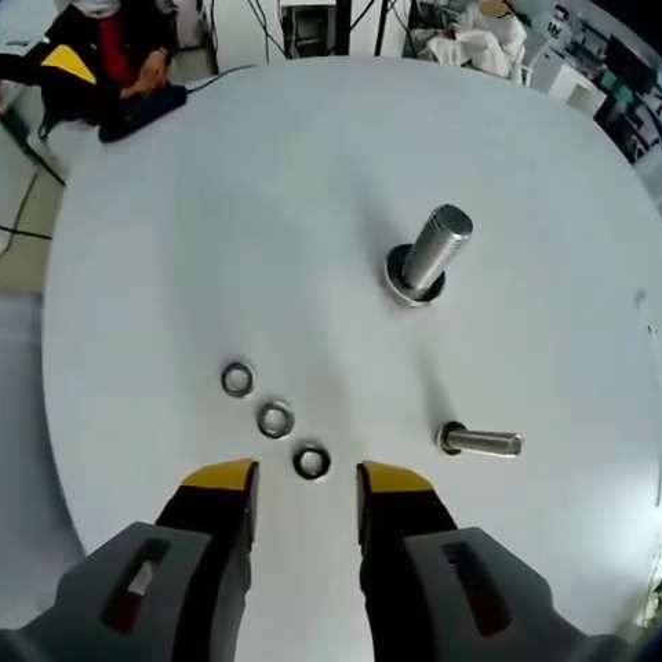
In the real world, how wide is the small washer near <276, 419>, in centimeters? 2.0 cm.
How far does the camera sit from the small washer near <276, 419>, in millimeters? 150 mm.
